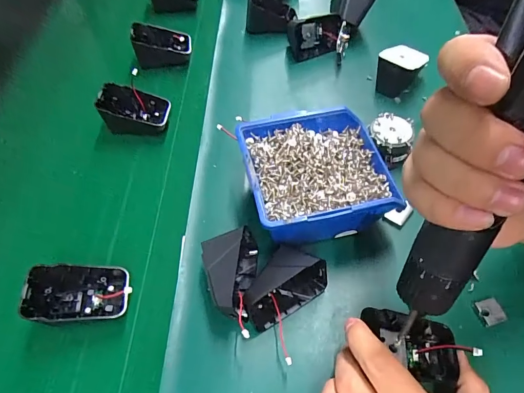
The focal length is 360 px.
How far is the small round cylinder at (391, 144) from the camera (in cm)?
37.6
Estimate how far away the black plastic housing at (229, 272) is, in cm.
28.7
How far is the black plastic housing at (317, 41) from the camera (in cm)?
46.0
